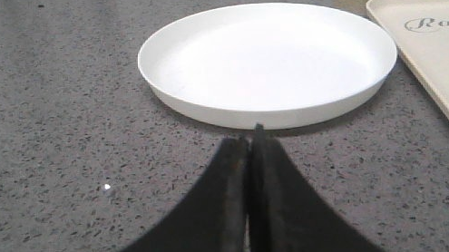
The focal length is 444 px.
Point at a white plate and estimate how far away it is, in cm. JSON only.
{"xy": [268, 61], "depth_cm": 35.2}
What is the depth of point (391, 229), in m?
0.19
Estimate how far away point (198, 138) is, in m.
0.26
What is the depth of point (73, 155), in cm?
25.3
